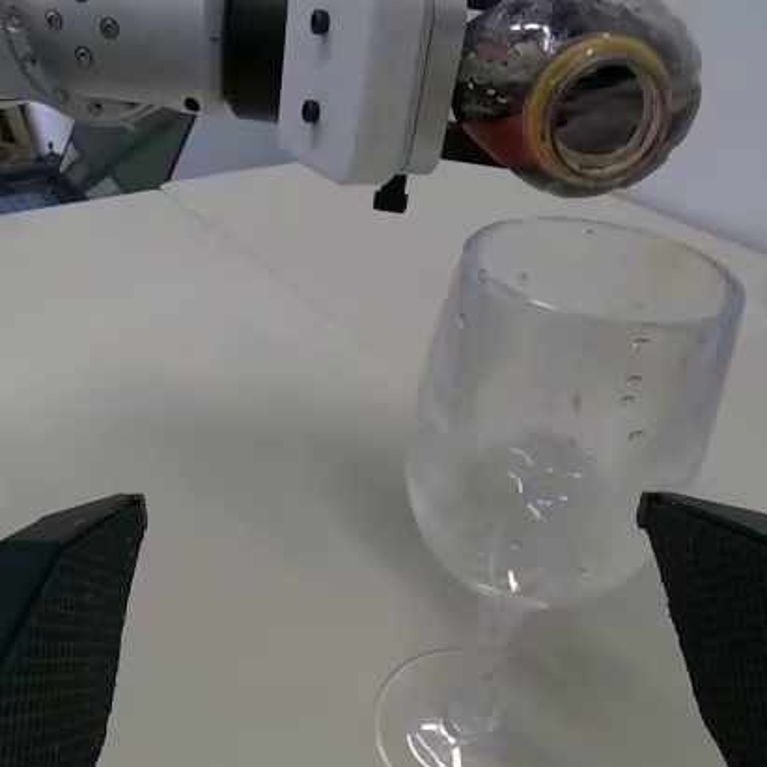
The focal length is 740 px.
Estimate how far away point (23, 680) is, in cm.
6.5
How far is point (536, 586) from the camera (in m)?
0.187
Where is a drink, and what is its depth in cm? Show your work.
Pixel: (611, 55)
Opposite edges: (454, 98), (698, 98)
Apparent size = 698 - 454 = 244 px
Real size ≈ 5.5 cm
Depth = focal length · real size / apparent size = 740 · 5.5 / 244 = 16.7 cm
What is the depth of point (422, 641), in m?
0.285
